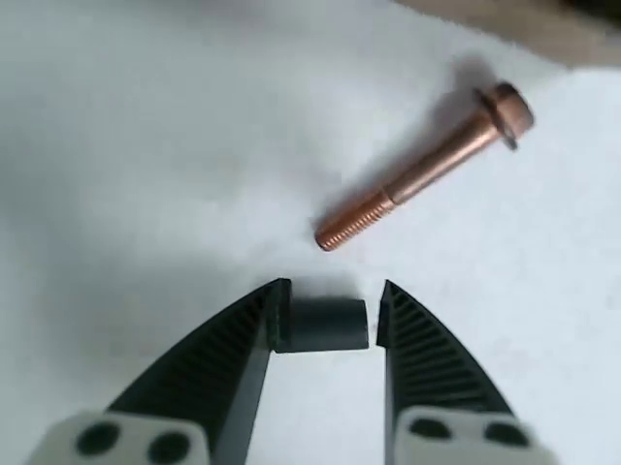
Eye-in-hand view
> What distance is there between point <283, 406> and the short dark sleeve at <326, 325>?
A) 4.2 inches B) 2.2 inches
B
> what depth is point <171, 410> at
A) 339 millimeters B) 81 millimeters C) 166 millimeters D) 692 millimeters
B
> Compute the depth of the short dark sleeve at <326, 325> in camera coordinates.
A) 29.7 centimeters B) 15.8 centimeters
B
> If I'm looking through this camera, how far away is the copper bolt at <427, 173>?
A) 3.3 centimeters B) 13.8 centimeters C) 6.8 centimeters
B
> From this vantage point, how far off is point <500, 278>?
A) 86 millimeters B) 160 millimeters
B
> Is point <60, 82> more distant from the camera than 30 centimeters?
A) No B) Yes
A
